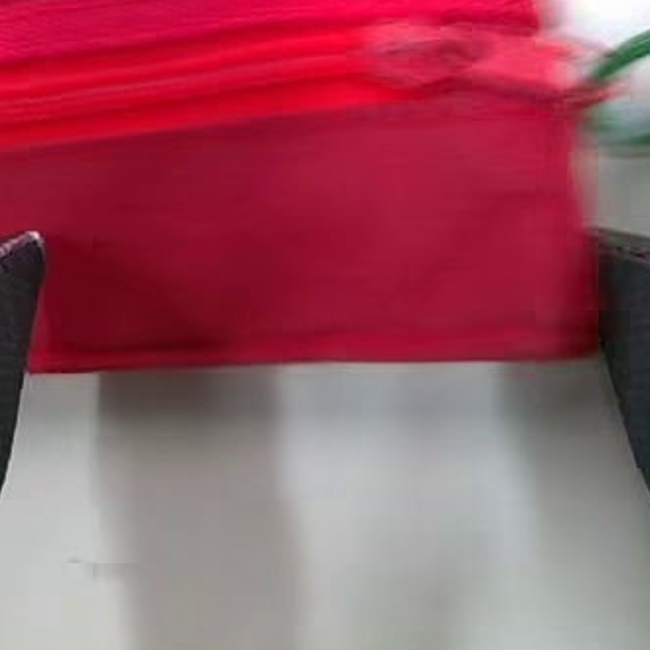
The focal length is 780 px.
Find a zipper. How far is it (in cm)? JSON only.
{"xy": [226, 78], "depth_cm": 9.7}
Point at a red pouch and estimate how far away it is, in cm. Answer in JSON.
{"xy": [182, 8], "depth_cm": 10.2}
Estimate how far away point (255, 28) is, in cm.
9.8
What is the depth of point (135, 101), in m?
0.100
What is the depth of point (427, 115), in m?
0.092
